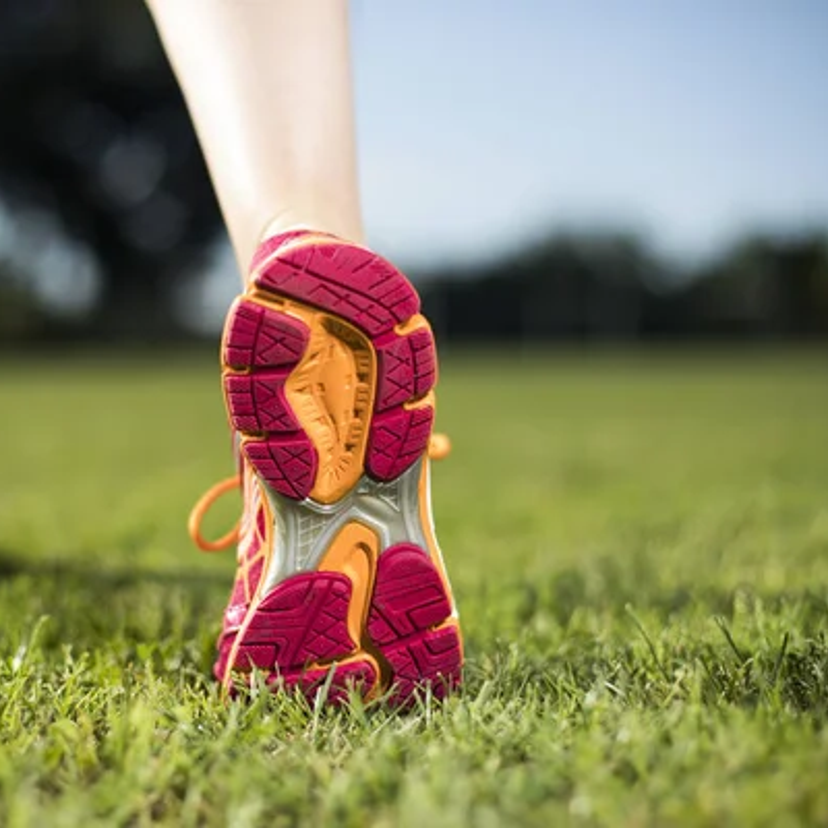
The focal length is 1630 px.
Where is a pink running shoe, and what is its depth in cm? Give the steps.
Location: (332, 481)
Edge pixels: (315, 232), (344, 696)
Size in the image = sqrt((344 - 315)^2 + (696 - 232)^2) = 465 px
True size ≈ 18.5 cm
Distance = focal length * true size / size in the image = 1630 * 18.5 / 465 = 64.8 cm
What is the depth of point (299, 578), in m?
0.648
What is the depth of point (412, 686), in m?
0.658
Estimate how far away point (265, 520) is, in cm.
66.2
